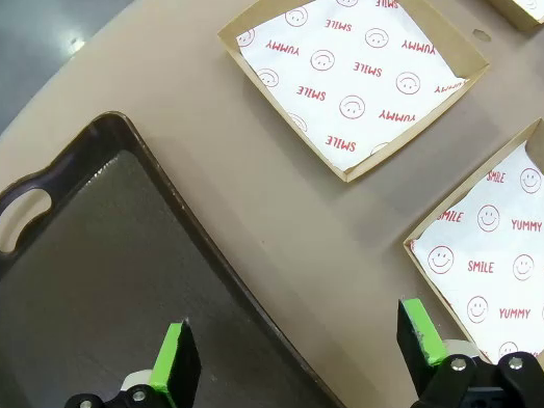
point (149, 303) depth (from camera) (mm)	254
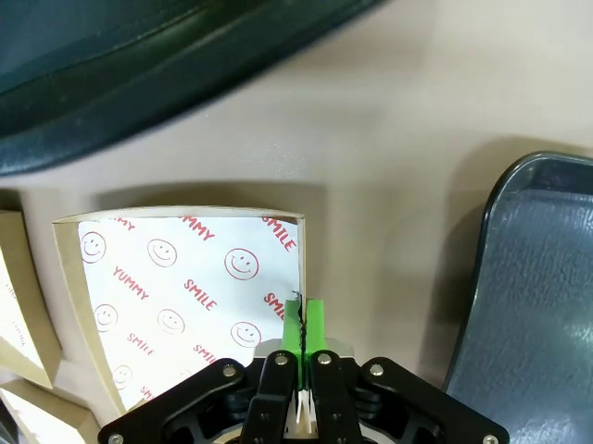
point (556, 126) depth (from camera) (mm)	127
